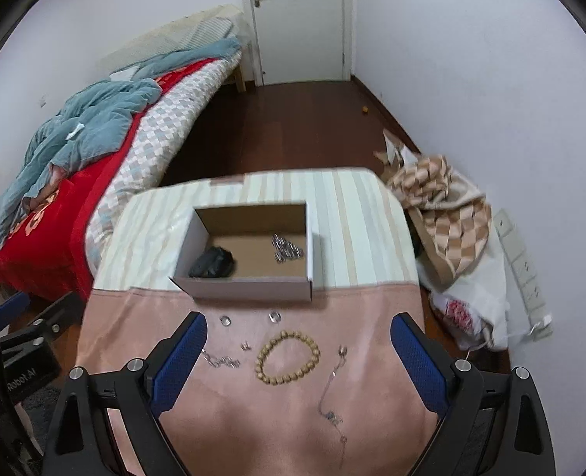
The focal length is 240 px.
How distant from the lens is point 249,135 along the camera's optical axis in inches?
55.22

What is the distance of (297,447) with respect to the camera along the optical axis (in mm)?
204

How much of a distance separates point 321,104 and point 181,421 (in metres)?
1.919

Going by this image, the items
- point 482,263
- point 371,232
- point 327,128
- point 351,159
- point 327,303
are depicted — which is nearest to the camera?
point 327,303

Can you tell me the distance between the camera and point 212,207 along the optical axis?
337 mm

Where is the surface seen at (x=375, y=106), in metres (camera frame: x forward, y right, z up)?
(1.579, 0.627, 1.032)

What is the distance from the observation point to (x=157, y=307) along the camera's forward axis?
1.053 ft

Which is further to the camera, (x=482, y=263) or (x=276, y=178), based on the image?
(x=482, y=263)

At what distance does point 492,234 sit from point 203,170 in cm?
137.4

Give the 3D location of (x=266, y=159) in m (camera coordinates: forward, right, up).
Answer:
(1.240, -0.144, 0.425)

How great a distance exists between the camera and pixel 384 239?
36.2 centimetres

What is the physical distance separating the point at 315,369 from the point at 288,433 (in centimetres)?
9.2

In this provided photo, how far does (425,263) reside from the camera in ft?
2.315

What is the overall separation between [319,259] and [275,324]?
116 mm

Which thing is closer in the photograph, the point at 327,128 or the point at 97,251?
the point at 97,251

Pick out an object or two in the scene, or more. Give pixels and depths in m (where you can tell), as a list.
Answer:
- white door (300, 31)
- power strip (521, 272)
- wooden bead bracelet (287, 358)
- pink cloth (300, 431): 0.217 m
- silver chain bracelet (221, 360)
- bed (67, 171)

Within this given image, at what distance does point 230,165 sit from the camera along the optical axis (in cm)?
123.6

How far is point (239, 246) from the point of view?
376mm
